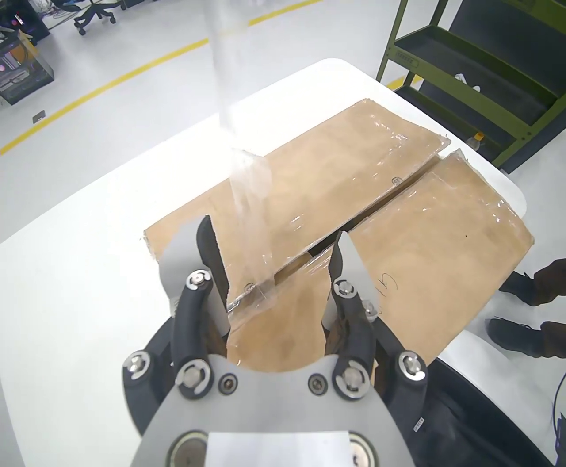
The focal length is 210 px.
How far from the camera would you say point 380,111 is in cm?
24.7

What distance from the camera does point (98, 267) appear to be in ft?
1.193

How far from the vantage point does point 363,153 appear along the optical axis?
0.725 ft

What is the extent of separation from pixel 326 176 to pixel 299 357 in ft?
0.541

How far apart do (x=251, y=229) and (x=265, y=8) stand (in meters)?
2.892

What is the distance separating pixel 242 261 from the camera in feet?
0.590

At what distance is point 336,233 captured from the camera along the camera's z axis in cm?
18.7

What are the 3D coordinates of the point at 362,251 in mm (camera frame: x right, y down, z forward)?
(75, 13, 182)

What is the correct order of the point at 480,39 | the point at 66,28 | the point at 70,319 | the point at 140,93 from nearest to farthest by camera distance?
the point at 70,319
the point at 480,39
the point at 140,93
the point at 66,28

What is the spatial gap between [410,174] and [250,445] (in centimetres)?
23.4

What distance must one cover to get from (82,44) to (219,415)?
11.183ft

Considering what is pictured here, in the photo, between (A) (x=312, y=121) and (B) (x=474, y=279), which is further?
(A) (x=312, y=121)

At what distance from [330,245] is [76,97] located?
7.911 ft

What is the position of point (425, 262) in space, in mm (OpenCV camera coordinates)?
(129, 22, 178)

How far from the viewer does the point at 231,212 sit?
20.4cm

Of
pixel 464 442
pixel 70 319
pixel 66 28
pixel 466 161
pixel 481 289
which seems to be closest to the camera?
pixel 481 289

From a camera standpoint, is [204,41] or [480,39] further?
[204,41]

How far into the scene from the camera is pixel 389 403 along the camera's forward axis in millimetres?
63

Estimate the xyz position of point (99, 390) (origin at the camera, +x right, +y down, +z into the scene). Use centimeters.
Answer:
(-25.8, 22.5, 28.5)

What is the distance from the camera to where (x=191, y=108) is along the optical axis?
1.428 metres

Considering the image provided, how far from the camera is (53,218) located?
0.411 m

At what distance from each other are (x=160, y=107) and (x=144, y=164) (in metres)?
1.360
